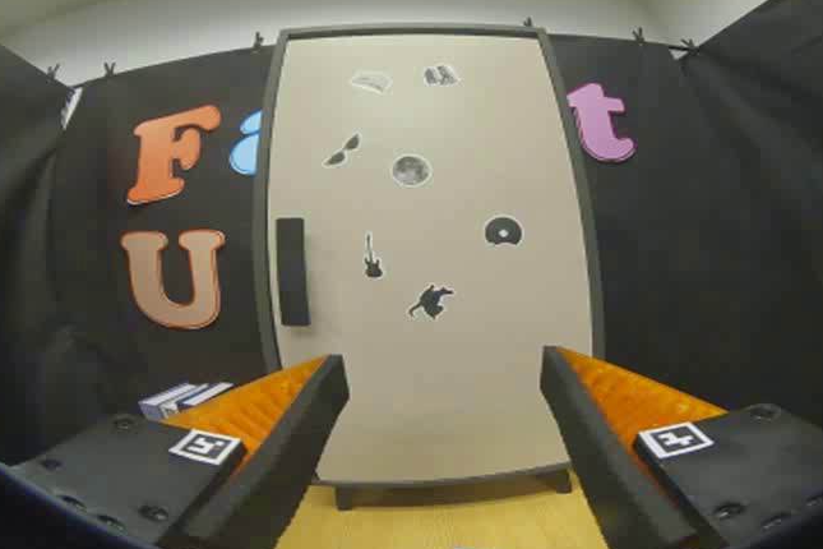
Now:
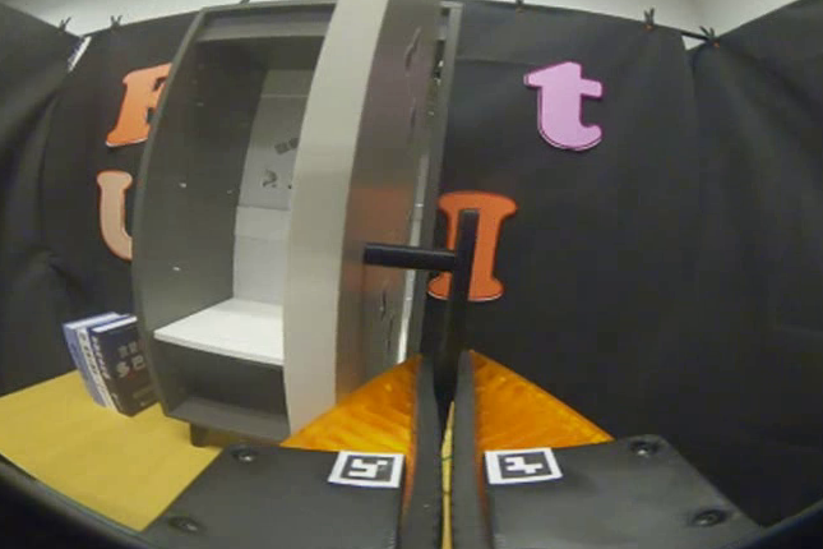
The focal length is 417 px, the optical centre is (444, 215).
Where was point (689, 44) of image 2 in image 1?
[676, 55]
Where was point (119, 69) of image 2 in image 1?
[126, 120]
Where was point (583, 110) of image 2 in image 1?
[614, 125]
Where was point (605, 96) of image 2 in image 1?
[627, 110]
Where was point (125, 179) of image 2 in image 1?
[159, 239]
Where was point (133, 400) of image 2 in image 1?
hidden
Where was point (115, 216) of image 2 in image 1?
[152, 282]
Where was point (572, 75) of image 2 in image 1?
[596, 95]
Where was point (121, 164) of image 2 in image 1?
[152, 222]
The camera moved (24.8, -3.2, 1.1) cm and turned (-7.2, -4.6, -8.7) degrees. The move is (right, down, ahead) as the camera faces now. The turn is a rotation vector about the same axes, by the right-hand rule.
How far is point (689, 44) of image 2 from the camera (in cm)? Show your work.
Match in image 1: (676, 55)
Lens distortion: too large to triangulate
Depth ≈ 102.7 cm
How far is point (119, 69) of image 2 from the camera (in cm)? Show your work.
Match in image 1: (126, 120)
Lens distortion: too large to triangulate
Depth ≈ 95.0 cm
